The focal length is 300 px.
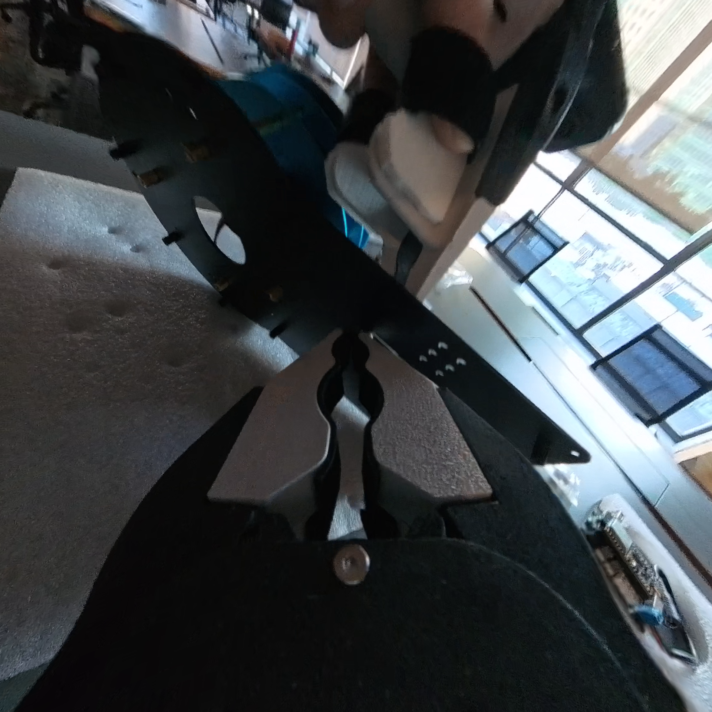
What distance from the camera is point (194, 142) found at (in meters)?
0.13

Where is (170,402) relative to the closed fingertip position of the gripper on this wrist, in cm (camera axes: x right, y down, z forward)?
(-10.7, 4.0, 2.1)

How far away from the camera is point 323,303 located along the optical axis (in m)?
0.16

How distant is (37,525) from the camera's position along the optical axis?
122 millimetres

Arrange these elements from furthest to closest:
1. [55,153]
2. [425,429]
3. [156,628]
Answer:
[55,153] > [425,429] > [156,628]

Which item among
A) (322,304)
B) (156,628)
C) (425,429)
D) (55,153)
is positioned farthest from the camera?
(55,153)

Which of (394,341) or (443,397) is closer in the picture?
(443,397)

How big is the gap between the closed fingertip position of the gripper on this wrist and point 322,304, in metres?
0.02

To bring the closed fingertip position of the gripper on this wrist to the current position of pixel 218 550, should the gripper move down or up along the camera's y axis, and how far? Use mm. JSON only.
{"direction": "down", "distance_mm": 49}

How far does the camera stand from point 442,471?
0.229ft

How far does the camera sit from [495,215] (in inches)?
142.87

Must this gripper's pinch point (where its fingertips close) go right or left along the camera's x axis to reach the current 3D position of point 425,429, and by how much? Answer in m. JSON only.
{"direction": "right", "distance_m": 0.020}

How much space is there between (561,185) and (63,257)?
13.276 feet

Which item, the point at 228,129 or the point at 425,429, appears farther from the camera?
the point at 228,129

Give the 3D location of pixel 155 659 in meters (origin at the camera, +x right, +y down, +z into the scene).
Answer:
(-0.027, 0.041, 0.041)

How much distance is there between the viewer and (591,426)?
406mm

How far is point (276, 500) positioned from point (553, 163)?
13.936 ft

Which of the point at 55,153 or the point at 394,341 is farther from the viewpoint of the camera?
the point at 55,153

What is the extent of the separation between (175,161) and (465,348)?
0.546 feet

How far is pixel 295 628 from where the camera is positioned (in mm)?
43

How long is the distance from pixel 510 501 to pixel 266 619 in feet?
0.17

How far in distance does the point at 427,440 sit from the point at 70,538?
0.505 ft

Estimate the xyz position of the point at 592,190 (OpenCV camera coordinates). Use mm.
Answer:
(2288, -1601, 2895)

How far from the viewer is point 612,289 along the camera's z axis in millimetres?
2812

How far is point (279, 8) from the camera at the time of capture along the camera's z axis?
3888 mm

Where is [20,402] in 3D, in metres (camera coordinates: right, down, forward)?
(-0.161, 0.022, 0.143)

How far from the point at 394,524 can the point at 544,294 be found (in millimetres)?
3750
